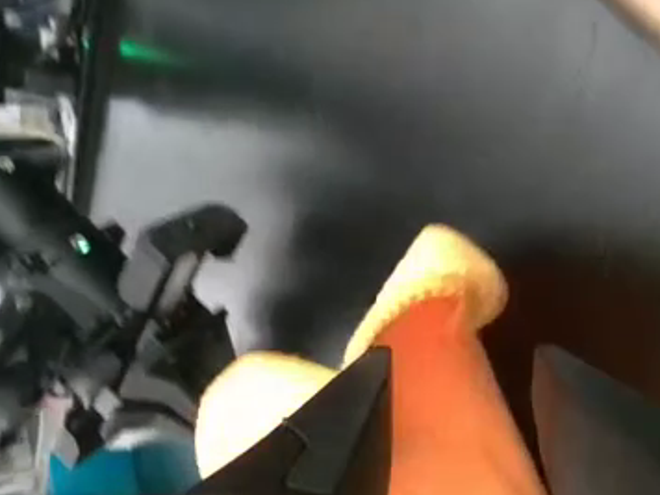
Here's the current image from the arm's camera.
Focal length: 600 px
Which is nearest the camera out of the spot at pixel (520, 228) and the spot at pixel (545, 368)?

The spot at pixel (545, 368)

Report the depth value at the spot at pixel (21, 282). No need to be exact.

297 millimeters

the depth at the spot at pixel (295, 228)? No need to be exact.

258 millimeters

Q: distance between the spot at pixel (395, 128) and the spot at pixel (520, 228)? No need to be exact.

62 millimeters

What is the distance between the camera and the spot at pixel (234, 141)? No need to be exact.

315 millimeters

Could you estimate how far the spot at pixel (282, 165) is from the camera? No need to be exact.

266 millimeters

